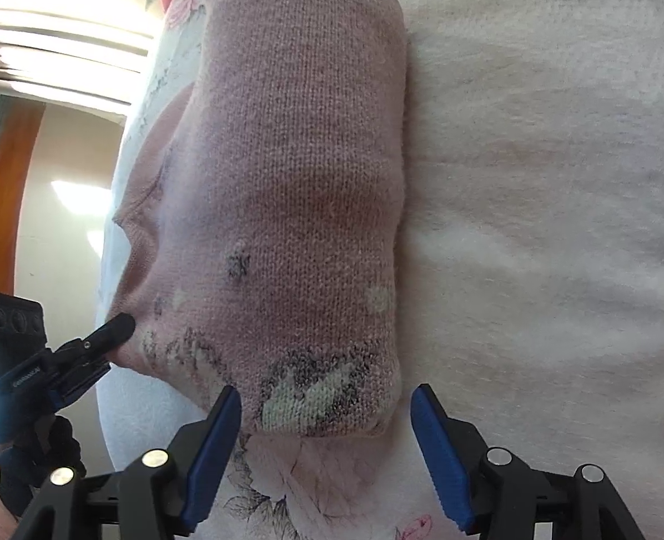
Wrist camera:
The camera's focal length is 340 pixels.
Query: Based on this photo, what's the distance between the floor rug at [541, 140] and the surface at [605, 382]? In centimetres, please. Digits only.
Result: floor rug not found
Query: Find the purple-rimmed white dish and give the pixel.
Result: no purple-rimmed white dish in this image
